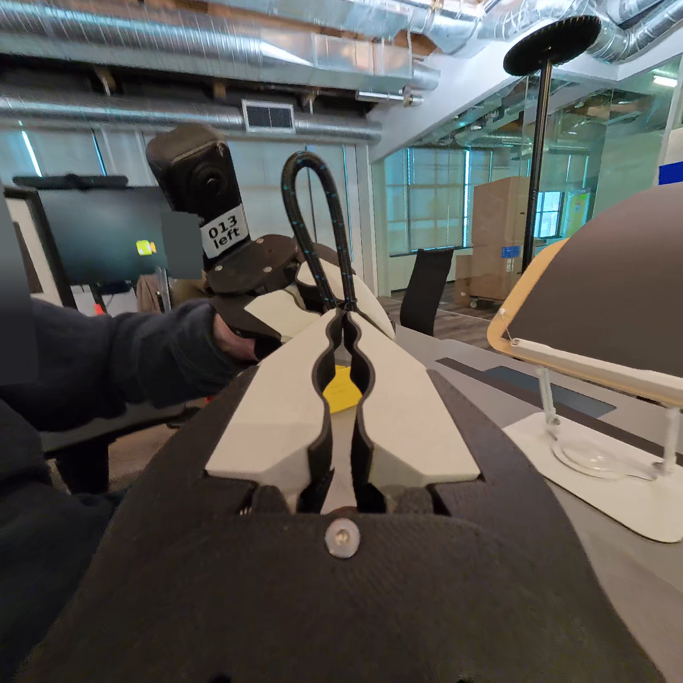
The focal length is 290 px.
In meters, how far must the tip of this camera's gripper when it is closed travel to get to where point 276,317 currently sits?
0.049

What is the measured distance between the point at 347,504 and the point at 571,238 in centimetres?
56.7

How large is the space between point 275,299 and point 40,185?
4.111 metres

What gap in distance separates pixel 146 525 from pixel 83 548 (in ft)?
0.898

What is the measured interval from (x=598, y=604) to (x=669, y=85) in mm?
5560

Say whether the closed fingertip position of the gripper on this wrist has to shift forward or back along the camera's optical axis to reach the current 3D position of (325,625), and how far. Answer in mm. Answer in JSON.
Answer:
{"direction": "back", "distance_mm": 112}

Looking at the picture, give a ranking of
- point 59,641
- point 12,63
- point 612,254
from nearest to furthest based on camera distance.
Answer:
point 59,641, point 612,254, point 12,63

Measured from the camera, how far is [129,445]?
179.5 centimetres

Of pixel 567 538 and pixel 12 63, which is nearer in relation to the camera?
pixel 567 538

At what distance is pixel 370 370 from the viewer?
95 millimetres

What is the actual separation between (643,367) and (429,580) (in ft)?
1.423

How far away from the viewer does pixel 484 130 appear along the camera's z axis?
472.6 centimetres

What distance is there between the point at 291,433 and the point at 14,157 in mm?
5923

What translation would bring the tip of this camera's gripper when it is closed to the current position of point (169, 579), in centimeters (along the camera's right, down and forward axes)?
(-2.7, 5.2, -10.8)

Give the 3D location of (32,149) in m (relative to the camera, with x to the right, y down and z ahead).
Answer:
(-3.949, -2.448, 3.662)

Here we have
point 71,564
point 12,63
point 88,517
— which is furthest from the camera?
point 12,63

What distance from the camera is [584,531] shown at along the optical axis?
0.335 metres

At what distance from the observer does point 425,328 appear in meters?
1.424

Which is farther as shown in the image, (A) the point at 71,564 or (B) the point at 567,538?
(A) the point at 71,564

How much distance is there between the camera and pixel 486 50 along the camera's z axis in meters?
2.843

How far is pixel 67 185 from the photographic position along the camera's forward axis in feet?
9.312

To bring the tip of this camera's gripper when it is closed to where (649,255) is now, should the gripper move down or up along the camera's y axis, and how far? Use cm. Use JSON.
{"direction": "up", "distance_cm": 10.2}

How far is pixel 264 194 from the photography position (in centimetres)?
485.3

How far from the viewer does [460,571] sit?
4.6 centimetres

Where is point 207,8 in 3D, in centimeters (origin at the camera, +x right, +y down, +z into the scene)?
(-118.5, -295.2, 253.6)

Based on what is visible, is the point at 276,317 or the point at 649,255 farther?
the point at 649,255

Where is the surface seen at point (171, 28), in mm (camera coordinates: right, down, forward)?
(-1387, -2556, 2344)
